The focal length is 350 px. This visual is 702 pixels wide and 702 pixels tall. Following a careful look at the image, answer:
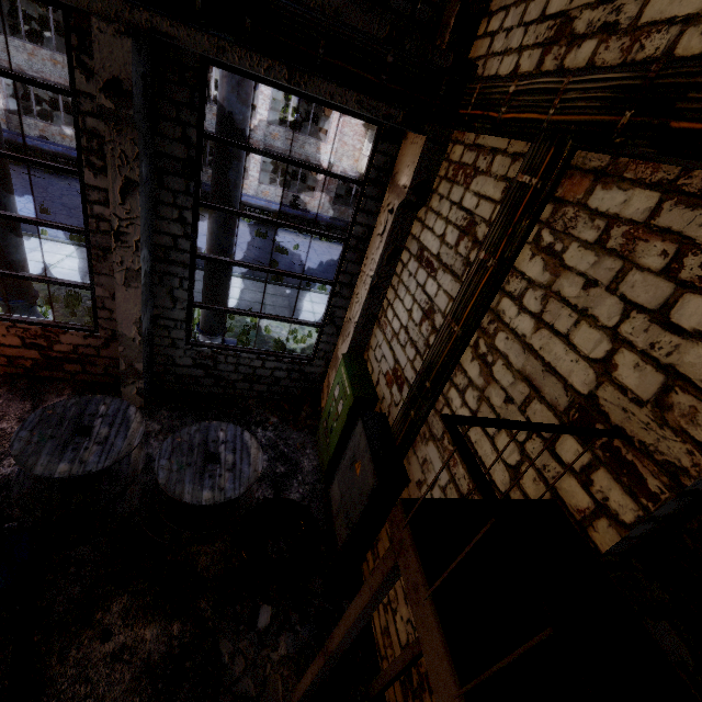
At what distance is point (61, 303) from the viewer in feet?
34.2

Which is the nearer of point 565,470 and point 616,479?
point 616,479

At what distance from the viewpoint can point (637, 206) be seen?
2.59 m

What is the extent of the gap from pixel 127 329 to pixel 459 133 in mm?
6419

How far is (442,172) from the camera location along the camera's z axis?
546 centimetres

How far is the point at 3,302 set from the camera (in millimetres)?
7344

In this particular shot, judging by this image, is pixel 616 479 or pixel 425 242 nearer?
pixel 616 479

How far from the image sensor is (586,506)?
2.64 m

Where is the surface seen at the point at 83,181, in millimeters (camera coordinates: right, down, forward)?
(-4319, -2740, 5676)

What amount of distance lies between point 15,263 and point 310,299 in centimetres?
986

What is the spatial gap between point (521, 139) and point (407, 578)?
4.29 metres

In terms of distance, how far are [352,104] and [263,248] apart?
598 inches

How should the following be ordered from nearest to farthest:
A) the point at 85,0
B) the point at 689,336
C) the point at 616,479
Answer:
the point at 689,336
the point at 616,479
the point at 85,0

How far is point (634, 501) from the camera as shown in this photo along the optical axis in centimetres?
234

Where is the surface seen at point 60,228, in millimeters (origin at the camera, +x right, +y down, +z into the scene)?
(-4956, -2089, 5996)

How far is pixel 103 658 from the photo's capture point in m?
4.38

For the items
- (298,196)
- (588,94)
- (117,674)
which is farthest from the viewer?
(298,196)

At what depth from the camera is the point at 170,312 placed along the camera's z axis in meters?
7.17

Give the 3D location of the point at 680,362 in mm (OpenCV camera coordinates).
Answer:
(2074, 72, 2209)

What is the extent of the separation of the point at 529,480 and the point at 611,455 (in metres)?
0.81

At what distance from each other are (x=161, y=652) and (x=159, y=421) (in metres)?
4.06

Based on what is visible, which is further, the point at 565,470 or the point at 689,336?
the point at 565,470

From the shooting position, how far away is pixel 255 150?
19.2 ft
